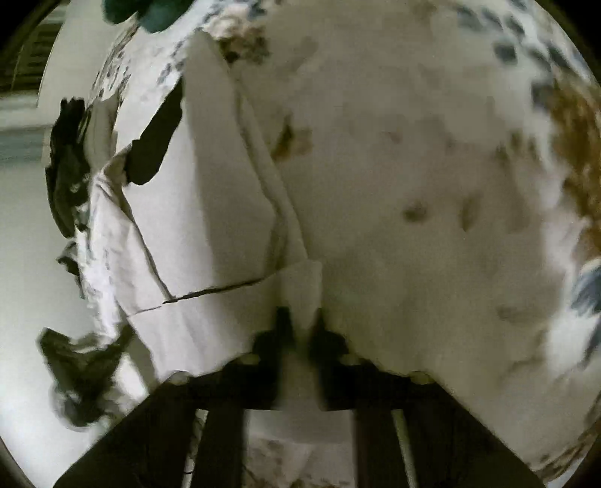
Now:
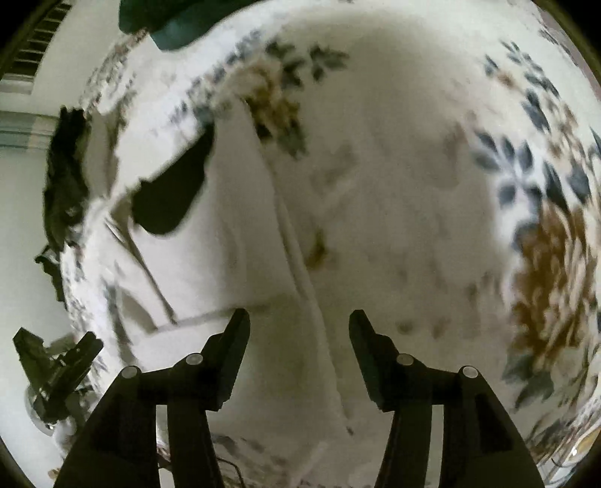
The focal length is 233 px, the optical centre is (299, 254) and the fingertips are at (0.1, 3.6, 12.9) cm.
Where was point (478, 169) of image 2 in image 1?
[461, 28]
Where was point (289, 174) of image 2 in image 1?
[254, 78]
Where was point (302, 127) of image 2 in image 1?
[266, 39]
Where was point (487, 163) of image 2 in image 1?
[469, 24]
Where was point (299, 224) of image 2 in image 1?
[265, 115]
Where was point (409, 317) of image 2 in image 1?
[417, 197]
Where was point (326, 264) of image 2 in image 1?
[298, 150]
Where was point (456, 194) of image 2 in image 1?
[438, 50]
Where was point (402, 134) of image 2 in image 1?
[364, 15]
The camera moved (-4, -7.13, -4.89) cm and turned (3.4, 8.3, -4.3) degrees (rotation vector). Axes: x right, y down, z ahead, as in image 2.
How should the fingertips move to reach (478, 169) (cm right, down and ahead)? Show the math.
Same point in image 1: (461, 28)
Lens distortion: too large to triangulate
Estimated depth ≈ 14.3 cm
Right of the camera ≈ 15.0 cm
Down from the camera ≈ -7.2 cm
Offset = (right, down, depth) − fingertips = (15.0, -7.2, 14.3) − (0.1, 3.6, 12.9) = (14.9, -10.8, 1.4) cm
Would closing now pinch that exact spot? no
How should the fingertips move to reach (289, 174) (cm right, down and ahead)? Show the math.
Same point in image 1: (254, 78)
Lens distortion: too large to triangulate
Estimated depth ≈ 20.6 cm
Right of the camera ≈ -1.0 cm
Down from the camera ≈ -7.4 cm
Offset = (right, down, depth) − fingertips = (-1.0, -7.4, 20.6) − (0.1, 3.6, 12.9) = (-1.1, -11.0, 7.7) cm
Would closing now pinch that exact spot? no
